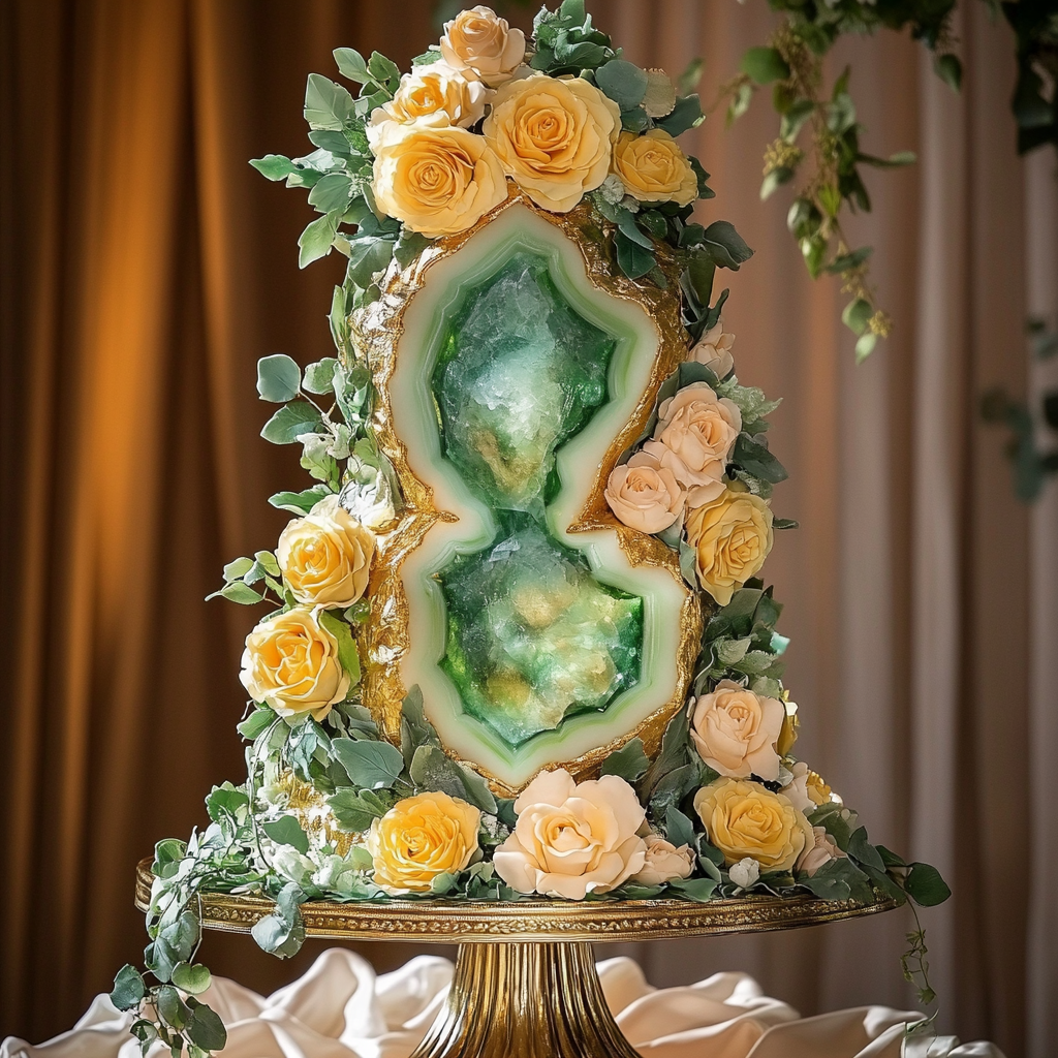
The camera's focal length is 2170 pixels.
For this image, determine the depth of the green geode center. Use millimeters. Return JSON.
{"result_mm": 1116}
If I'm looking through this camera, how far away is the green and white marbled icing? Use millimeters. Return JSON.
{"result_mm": 1116}
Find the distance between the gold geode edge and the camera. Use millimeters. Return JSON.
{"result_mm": 1116}
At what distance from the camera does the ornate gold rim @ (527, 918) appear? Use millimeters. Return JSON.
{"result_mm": 1012}
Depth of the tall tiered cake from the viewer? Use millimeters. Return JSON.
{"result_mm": 1118}
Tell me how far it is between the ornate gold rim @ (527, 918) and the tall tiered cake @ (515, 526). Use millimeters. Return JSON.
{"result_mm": 211}
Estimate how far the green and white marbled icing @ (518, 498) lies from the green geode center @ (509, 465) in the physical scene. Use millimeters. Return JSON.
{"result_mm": 18}
